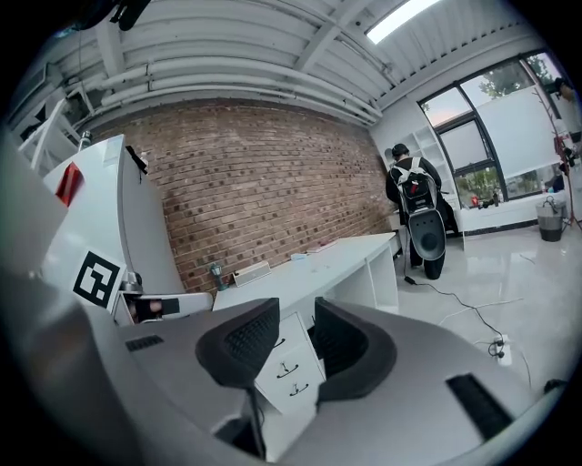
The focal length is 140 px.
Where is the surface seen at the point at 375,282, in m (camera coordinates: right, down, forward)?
(0.679, 0.433, 1.024)

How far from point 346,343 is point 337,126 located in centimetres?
253.5

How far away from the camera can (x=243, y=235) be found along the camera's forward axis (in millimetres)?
1006

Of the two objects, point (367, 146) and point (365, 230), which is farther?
point (367, 146)

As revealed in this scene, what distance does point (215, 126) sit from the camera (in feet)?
3.179

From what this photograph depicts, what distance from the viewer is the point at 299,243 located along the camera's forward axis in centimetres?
122.4

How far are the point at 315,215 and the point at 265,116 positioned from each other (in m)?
1.210

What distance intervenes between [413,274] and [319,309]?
2039 millimetres

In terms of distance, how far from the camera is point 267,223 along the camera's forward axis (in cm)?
110.8

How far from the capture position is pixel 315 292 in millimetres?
515

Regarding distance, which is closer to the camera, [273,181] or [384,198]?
[273,181]

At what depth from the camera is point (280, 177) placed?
1216mm

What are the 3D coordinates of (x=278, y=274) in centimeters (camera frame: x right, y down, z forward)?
(-10.1, 27.6, 85.1)

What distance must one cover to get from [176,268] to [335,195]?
5.332 feet

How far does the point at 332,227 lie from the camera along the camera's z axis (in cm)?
143.7

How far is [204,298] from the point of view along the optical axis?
156 mm

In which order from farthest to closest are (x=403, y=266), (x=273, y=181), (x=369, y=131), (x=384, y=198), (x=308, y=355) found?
1. (x=369, y=131)
2. (x=384, y=198)
3. (x=403, y=266)
4. (x=273, y=181)
5. (x=308, y=355)

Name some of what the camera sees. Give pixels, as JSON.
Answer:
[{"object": "desk drawers", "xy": [288, 365]}]
